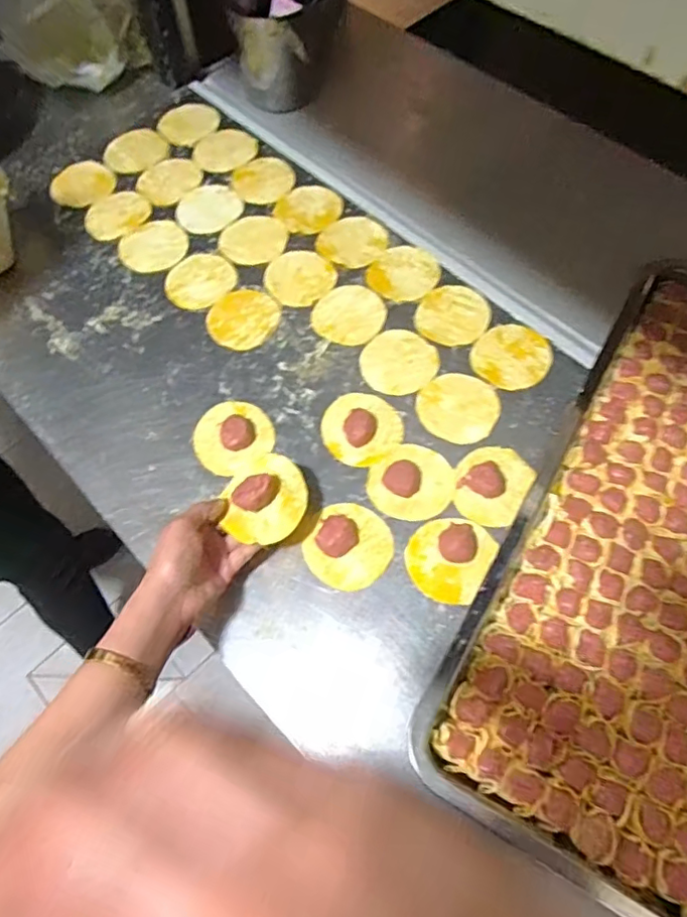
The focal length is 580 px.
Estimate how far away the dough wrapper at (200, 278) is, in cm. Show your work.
Endpoints: (171, 303), (226, 260)
Physical size: about 8.5 cm
Size in pixels = sqrt((226 - 171)^2 + (303 - 260)^2) = 70 px
Distance from the camera = focal length * physical size / size in pixels = 580 * 8.5 / 70 = 70.4 cm
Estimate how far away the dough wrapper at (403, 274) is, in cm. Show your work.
Endpoints: (365, 274), (441, 274)
Physical size: about 9.2 cm
Size in pixels = 441 - 365 = 76 px
Distance from the camera = focal length * physical size / size in pixels = 580 * 9.2 / 76 = 70.2 cm
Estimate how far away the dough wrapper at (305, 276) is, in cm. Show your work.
Endpoints: (263, 279), (337, 279)
Physical size: about 9.0 cm
Size in pixels = 337 - 263 = 74 px
Distance from the camera = focal length * physical size / size in pixels = 580 * 9.0 / 74 = 70.5 cm
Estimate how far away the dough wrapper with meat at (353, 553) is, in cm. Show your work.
Endpoints: (301, 548), (394, 548)
Physical size: about 8.9 cm
Size in pixels = 394 - 301 = 93 px
Distance from the camera = focal length * physical size / size in pixels = 580 * 8.9 / 93 = 55.5 cm
